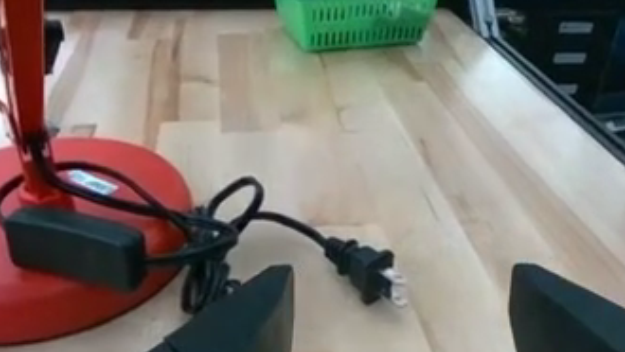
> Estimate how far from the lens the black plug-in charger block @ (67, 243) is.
9.8 in.
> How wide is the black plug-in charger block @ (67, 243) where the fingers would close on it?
1.1 in.
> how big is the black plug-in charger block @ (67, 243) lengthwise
2.4 in.
